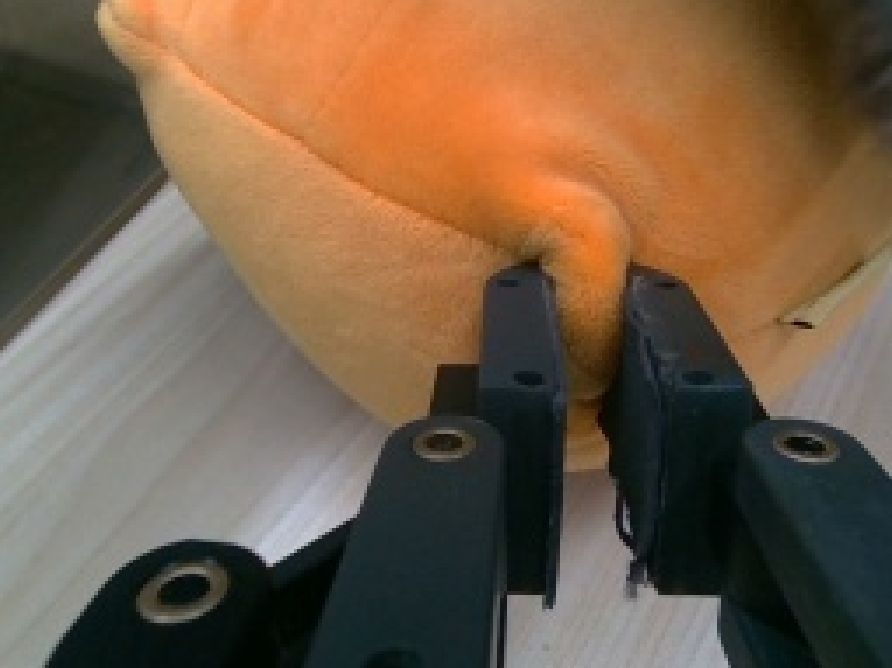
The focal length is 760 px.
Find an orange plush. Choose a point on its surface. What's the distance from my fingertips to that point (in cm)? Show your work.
Where the fingertips would meet: pixel (582, 333), depth ~ 11.2 cm
Orange plush: pixel (484, 71), depth ~ 13.0 cm
Ahead = object depth - fingertip depth = 13.0 - 11.2 = 1.8 cm
Right of the fingertips ~ -1.5 cm
Down from the fingertips ~ -4.4 cm
Straight-line distance = sqrt(ahead**2 + right**2 + down**2) = sqrt(1.8**2 + (-1.5)**2 + (-4.4)**2) = 5.0 cm
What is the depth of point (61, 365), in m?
0.185
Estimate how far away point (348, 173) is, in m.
0.131
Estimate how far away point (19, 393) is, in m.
0.180
